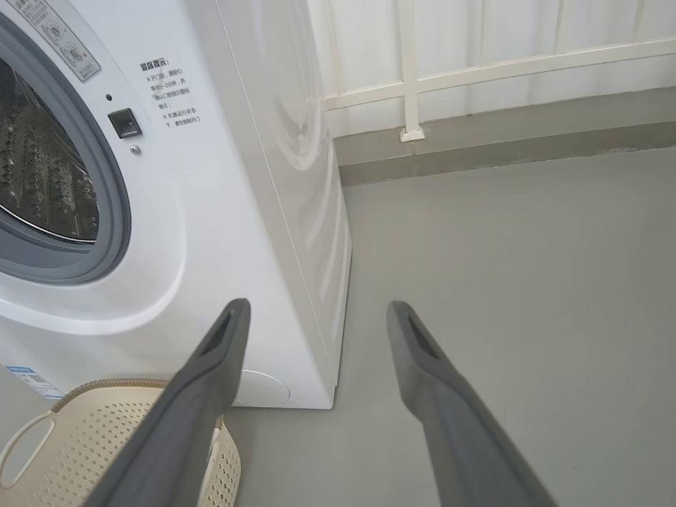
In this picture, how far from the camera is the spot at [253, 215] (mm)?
299
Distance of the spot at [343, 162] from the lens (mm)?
1062
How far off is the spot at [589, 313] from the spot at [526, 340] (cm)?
11.6
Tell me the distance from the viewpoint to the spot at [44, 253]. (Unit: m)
0.416
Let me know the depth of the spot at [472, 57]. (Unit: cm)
98.7
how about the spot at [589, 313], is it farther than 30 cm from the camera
Yes
